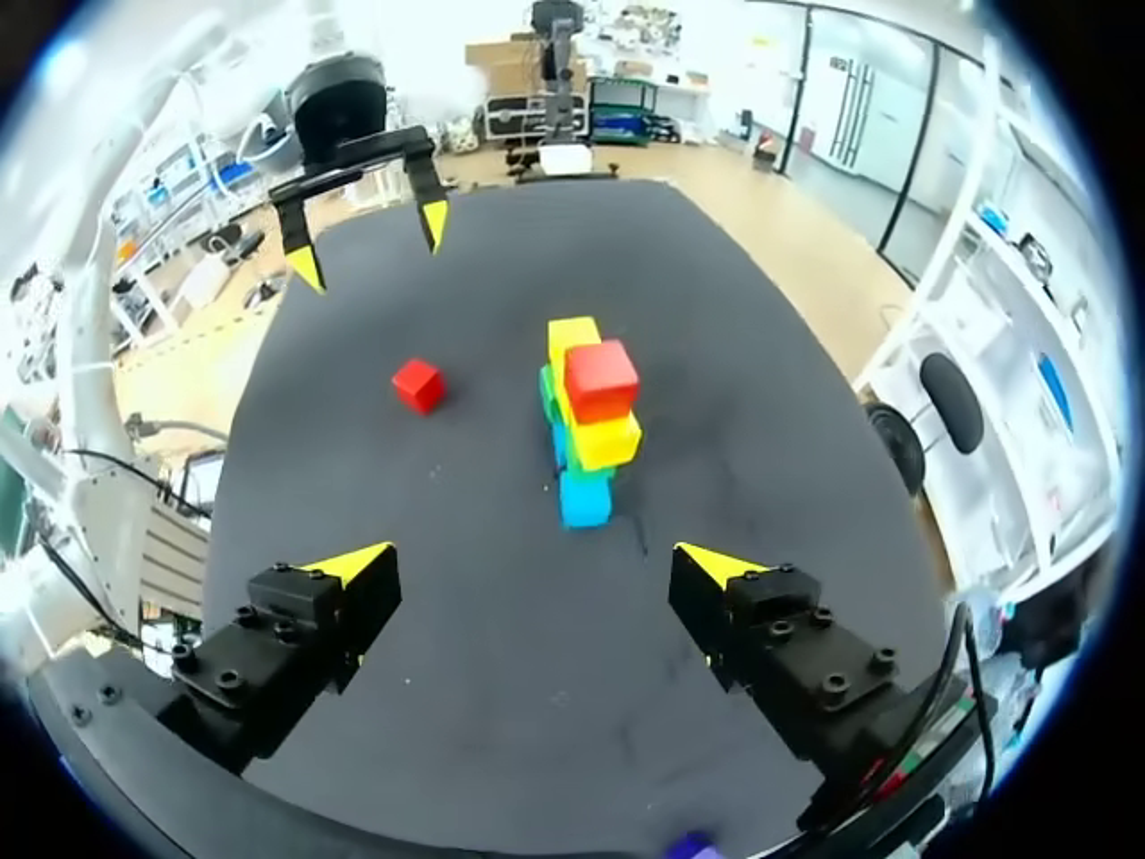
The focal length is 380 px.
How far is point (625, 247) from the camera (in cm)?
45.8
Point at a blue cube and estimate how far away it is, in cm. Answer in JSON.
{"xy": [585, 493], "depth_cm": 23.7}
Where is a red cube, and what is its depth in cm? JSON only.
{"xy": [602, 383], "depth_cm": 17.5}
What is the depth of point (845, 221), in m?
2.428
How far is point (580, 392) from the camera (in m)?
0.176
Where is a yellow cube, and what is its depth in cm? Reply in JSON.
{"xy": [605, 446], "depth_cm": 19.8}
